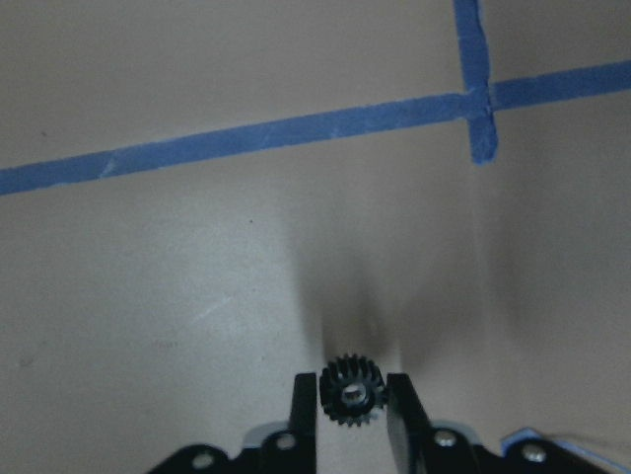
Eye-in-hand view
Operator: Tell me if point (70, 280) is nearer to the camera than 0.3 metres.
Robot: yep
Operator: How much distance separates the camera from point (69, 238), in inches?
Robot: 7.2 inches
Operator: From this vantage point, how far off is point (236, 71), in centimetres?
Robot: 17.0 centimetres
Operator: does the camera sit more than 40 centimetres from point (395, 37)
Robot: nope
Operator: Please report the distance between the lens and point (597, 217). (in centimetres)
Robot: 16.5 centimetres
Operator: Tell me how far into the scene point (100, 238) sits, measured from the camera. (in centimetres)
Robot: 18.1 centimetres
